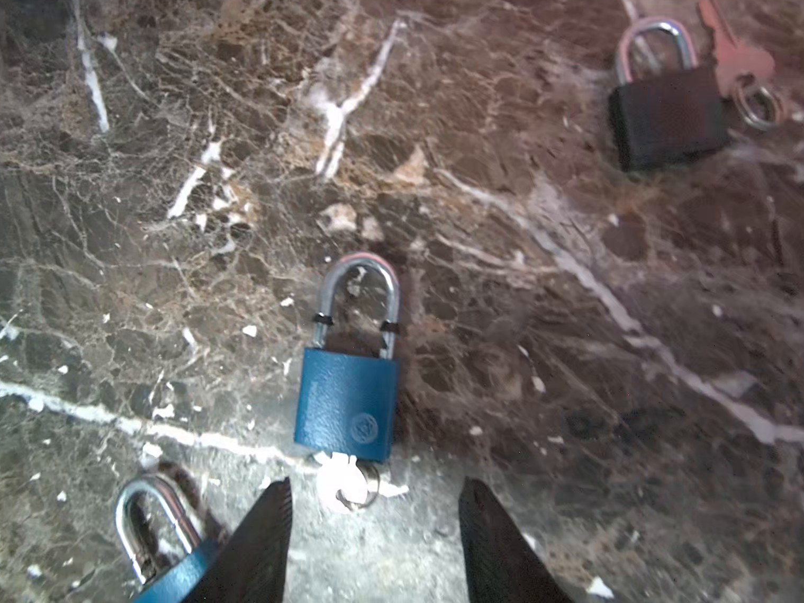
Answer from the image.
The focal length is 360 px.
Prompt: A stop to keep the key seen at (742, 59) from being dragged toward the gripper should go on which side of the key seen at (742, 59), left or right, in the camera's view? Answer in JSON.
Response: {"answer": "left"}

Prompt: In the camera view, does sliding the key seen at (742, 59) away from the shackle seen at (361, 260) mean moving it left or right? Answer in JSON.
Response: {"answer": "right"}

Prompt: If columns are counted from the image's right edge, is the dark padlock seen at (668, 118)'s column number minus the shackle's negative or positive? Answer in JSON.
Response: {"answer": "negative"}

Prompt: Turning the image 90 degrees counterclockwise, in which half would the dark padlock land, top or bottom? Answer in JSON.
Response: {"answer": "top"}

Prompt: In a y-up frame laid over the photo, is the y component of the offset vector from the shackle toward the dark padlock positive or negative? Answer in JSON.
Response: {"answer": "positive"}

